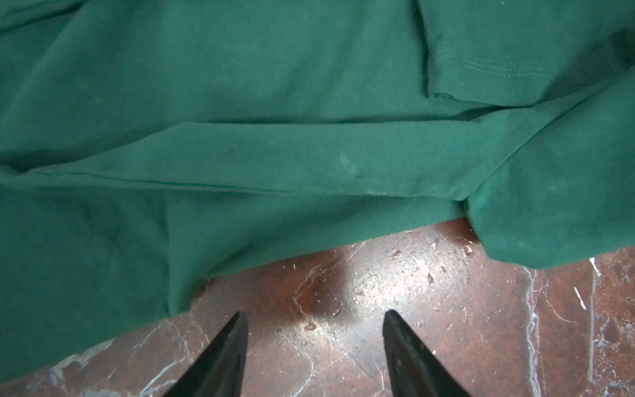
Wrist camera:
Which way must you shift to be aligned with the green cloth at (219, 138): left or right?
Going by the photo, left.
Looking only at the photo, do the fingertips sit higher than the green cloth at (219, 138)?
No.
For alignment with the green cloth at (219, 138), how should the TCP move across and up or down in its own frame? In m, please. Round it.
Shift 0.05m left and 0.06m up.
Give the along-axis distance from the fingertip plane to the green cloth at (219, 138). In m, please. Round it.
It's 0.05m.
